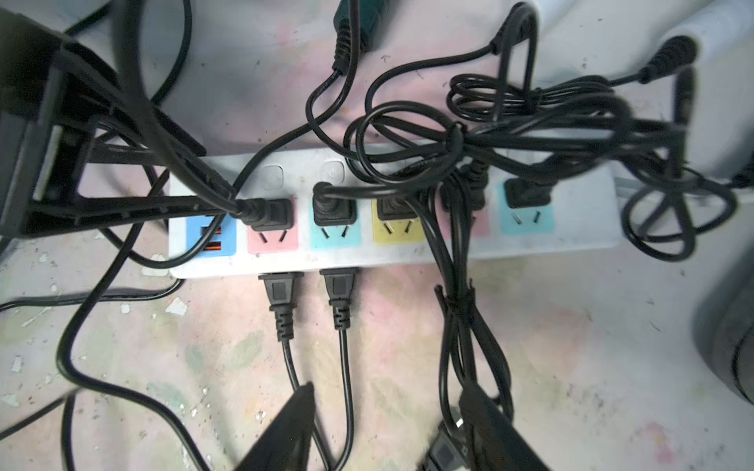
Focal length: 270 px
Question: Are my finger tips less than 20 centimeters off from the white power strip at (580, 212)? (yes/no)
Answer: yes

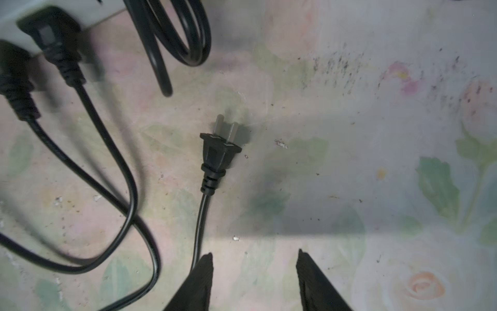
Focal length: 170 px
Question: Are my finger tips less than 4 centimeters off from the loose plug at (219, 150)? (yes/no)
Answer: no

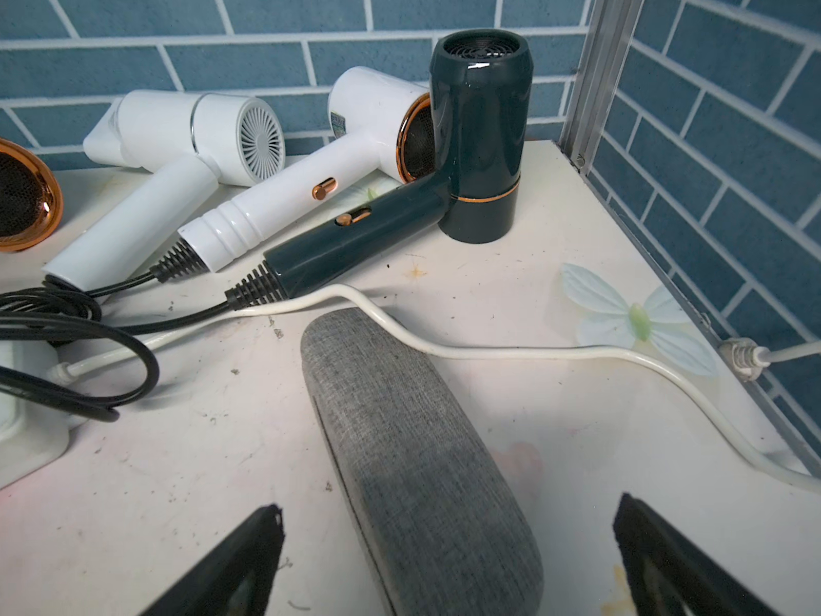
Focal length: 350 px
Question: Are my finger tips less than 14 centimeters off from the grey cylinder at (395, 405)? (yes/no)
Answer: yes

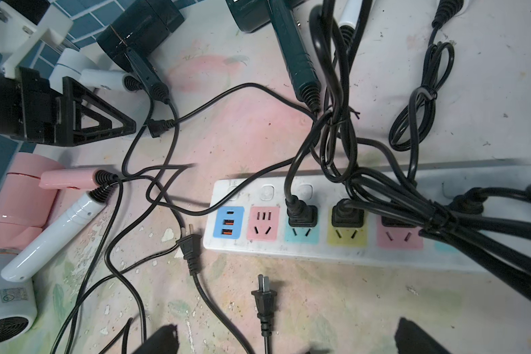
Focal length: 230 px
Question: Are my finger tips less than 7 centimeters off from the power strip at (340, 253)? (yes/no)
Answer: no

